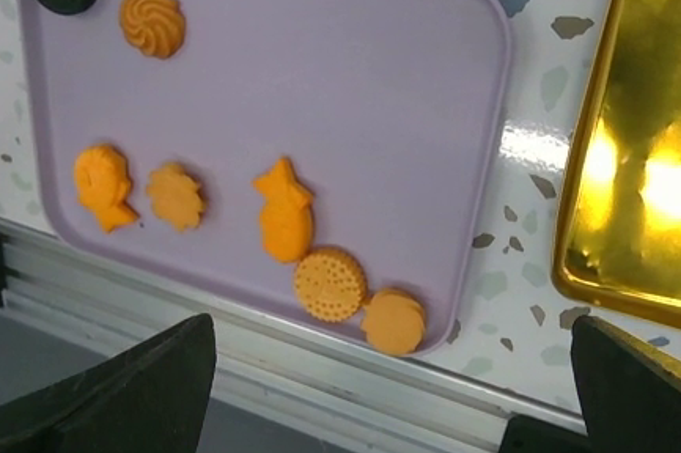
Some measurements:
Query: Which way should the wrist camera pan, left or right, to bring the orange swirl at 153,22 to the middle of the image? Return JSON.
Result: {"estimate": "left"}
Query: Should someone push the orange swirl at 153,22 leftward, as the camera sees it, to bring it within the gripper's reach? Return JSON.
Result: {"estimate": "no"}
